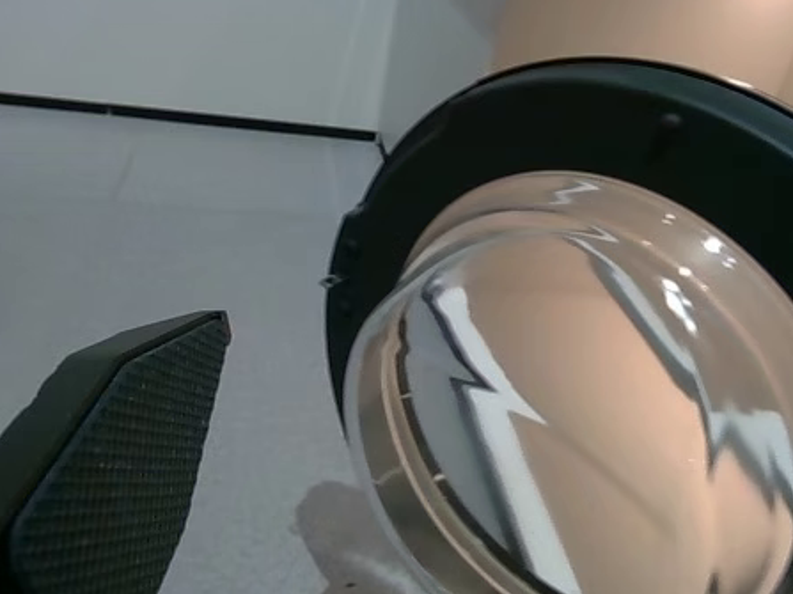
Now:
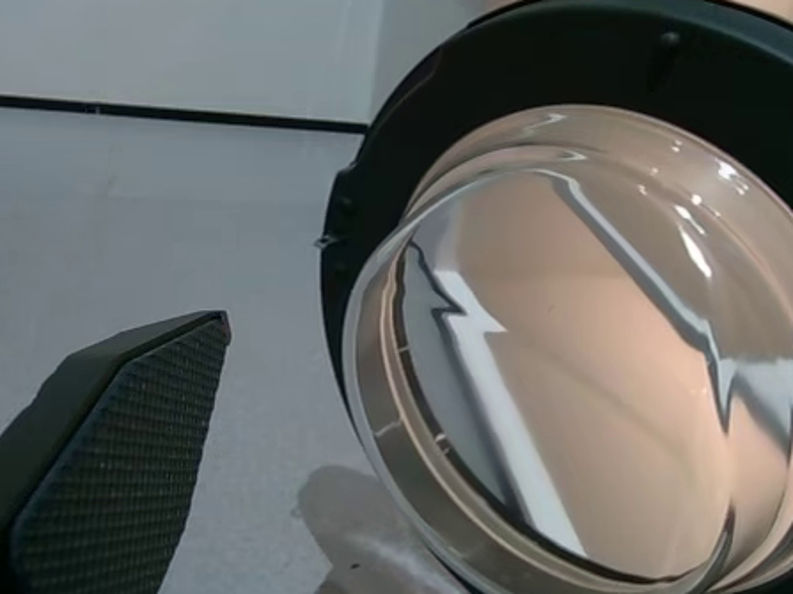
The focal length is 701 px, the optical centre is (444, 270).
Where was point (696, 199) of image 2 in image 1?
[685, 271]
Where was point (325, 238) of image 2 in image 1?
[331, 278]
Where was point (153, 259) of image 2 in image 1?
[160, 267]
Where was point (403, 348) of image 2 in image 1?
[405, 395]
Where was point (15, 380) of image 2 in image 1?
[22, 387]
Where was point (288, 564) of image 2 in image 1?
[284, 581]
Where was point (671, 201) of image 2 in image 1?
[660, 273]
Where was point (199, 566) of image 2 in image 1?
[197, 580]
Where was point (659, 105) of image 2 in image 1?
[655, 179]
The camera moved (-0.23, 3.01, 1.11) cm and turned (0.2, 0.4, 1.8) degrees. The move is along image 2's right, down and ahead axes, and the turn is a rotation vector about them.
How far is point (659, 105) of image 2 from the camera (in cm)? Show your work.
Same point in image 1: (655, 179)
Lens distortion: small
With the camera's turn undone = (655, 179) rotated by (-0.2, -0.4, -1.8) degrees = (647, 175)
Shift in y = 175 − 105 = 70 px
Pixels from centre = 175 − 270 = -95 px
Depth = (focal length × move down − pixels from centre × move ahead) / shift = (701 × 3.01 − (-95) × 1.11) / 70 = (2110.01 − (-105.45)) / 70 = 2215.46 / 70 = 31.6 cm
